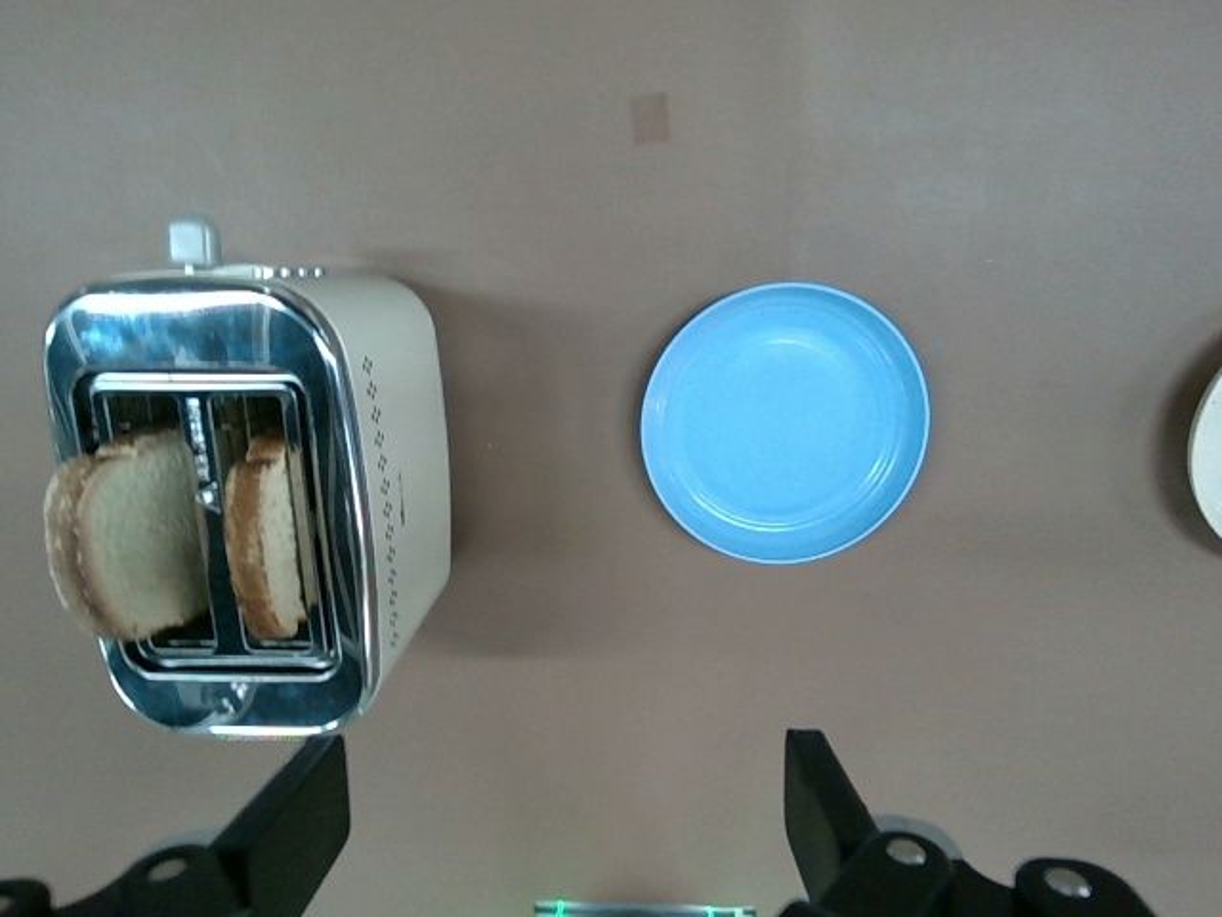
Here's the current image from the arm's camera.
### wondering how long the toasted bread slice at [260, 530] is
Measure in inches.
About 3.8 in, I think.

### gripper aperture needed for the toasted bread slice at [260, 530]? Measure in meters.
Somewhere near 0.034 m.

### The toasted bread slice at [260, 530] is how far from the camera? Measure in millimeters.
Maybe 339 mm.

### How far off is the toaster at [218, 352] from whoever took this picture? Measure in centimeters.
Close to 34.9 cm.

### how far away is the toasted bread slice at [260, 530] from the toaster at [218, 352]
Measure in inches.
Roughly 3.4 in.

